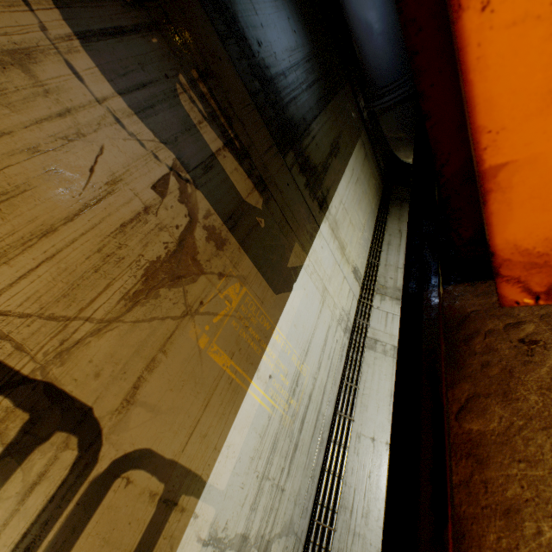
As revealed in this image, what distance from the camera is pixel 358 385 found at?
4.96 m

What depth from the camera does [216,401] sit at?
2.82m

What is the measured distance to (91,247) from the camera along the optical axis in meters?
2.12

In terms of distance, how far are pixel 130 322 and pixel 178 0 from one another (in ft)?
12.3

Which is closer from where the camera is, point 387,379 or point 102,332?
point 102,332

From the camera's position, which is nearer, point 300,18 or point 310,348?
point 310,348

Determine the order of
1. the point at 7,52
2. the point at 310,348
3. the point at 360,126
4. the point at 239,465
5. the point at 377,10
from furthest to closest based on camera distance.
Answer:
the point at 360,126, the point at 310,348, the point at 239,465, the point at 377,10, the point at 7,52

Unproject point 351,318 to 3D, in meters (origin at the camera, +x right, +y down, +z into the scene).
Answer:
(1.61, 0.91, 5.88)

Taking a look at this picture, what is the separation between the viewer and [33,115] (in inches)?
76.9

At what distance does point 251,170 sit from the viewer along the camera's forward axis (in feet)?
12.7

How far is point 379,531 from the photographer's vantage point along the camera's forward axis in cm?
370

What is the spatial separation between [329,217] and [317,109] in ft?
8.37

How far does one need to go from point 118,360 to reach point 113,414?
0.39 m

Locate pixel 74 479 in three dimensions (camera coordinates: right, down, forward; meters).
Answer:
(-1.33, 1.35, 1.83)

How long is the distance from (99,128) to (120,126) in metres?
0.20

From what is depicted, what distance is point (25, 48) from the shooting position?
1.98m

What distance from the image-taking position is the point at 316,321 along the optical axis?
4.67 metres

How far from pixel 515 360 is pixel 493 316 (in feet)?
0.62

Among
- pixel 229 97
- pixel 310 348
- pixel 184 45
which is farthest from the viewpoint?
pixel 310 348

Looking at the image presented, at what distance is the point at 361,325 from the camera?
586 centimetres

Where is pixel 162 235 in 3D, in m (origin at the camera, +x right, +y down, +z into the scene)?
(-1.08, -0.38, 2.62)

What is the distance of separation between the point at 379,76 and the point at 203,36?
92.3 inches

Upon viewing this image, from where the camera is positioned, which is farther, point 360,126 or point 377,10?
point 360,126
